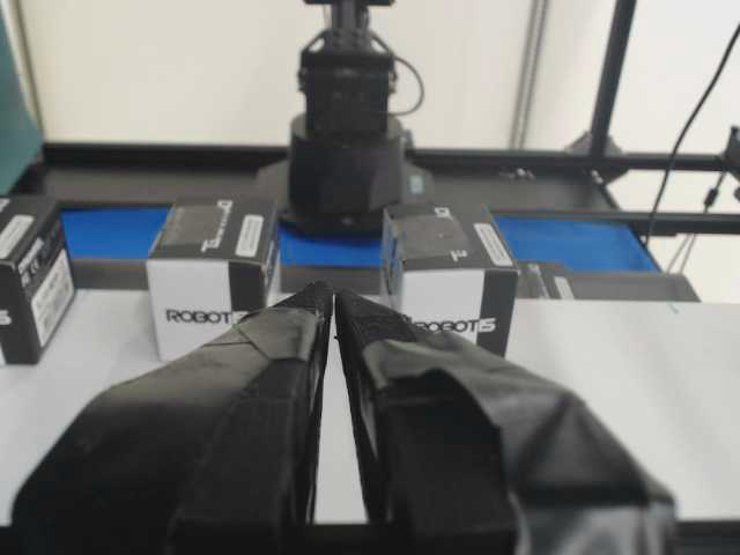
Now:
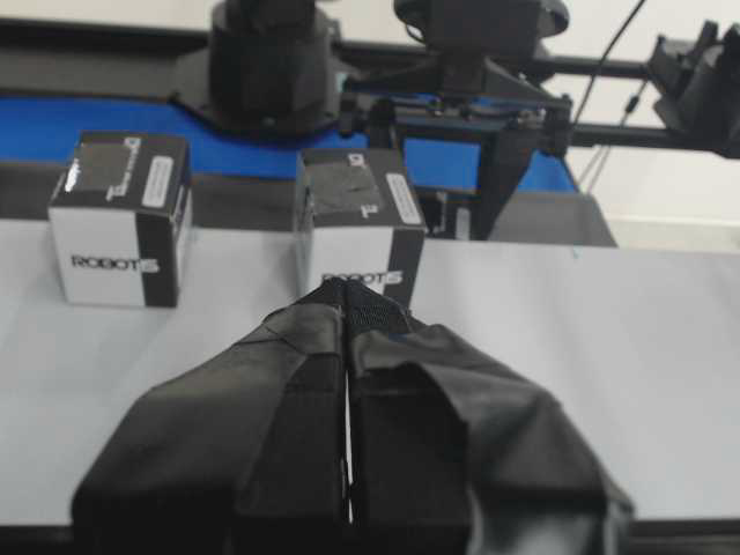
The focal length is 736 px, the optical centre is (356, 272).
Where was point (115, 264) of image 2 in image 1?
[207, 317]
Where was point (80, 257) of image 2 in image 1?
[174, 311]
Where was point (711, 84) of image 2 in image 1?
out of view
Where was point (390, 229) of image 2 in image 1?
[482, 271]
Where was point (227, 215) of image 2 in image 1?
hidden
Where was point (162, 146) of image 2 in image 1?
[253, 207]
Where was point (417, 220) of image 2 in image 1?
[509, 263]
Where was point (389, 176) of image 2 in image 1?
[476, 225]
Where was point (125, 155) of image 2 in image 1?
[218, 214]
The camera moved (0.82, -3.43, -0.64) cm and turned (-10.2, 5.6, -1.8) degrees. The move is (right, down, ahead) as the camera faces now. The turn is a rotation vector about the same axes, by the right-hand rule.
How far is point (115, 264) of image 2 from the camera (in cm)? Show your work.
Match in image 1: (207, 317)
Lens distortion: small
With the camera's turn undone = (207, 317) rotated by (10.2, -5.6, 1.8) degrees = (130, 179)
Shift in y = 179 - 264 = -85 px
Pixels from centre = 179 - 272 = -93 px
Depth = (focal length * move down - pixels from centre * move ahead) / shift = (736 * (-3.43) - (-93) * (-0.64)) / (-85) = (-2524.48 - 59.52) / (-85) = -2584 / (-85) = 30.4 cm
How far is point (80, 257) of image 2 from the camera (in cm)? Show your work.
Match in image 1: (174, 311)
Lens distortion: small
With the camera's turn undone = (174, 311) rotated by (10.2, -5.6, 1.8) degrees = (95, 171)
Shift in y = 171 - 257 = -86 px
Pixels from centre = 171 - 272 = -101 px
Depth = (focal length * move down - pixels from centre * move ahead) / shift = (736 * (-3.43) - (-101) * (-0.64)) / (-86) = (-2524.48 - 64.64) / (-86) = -2589.12 / (-86) = 30.1 cm
